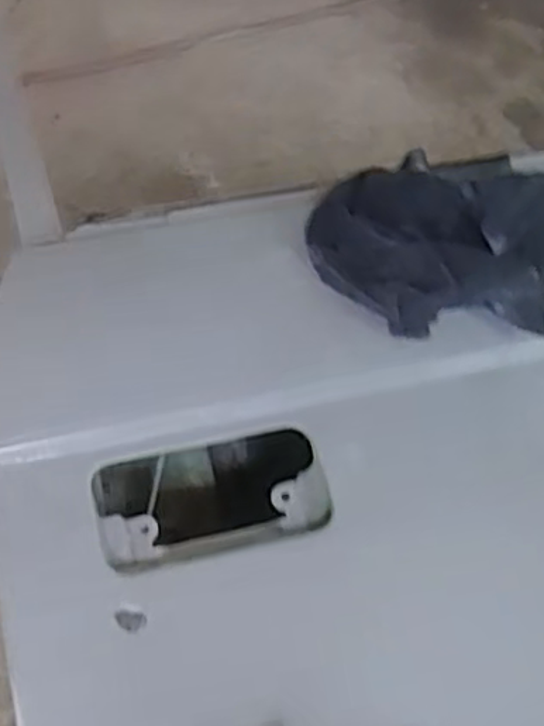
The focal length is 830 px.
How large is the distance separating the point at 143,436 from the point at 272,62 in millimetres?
1065

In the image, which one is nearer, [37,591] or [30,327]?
[37,591]

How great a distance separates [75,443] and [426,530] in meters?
0.217

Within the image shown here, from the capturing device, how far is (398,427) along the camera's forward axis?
1.715 ft

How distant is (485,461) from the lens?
522mm

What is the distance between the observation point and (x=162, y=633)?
0.455 metres

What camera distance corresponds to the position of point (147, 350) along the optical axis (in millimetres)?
527

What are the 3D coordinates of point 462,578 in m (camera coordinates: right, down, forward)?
(0.113, 0.129, 0.493)

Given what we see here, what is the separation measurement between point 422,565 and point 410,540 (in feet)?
0.054

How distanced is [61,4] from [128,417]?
112.3 cm

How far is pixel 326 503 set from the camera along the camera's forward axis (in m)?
0.506

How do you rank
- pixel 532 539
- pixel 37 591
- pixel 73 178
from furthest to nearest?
pixel 73 178
pixel 532 539
pixel 37 591

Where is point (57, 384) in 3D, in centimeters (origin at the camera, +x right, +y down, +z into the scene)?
(-13.3, 1.4, 51.1)

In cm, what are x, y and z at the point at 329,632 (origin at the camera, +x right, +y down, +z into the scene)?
(3.3, 15.6, 47.3)

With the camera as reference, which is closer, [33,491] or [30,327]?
[33,491]

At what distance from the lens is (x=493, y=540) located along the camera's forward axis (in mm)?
502

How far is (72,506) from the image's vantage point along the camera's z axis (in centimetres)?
47.5

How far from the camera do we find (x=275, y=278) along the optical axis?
0.560 metres

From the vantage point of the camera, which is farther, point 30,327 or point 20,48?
point 20,48

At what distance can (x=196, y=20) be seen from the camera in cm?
141.0

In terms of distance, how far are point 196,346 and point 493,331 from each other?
19.4 cm

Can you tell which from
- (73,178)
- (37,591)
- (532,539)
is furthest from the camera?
(73,178)

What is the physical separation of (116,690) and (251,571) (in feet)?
0.328
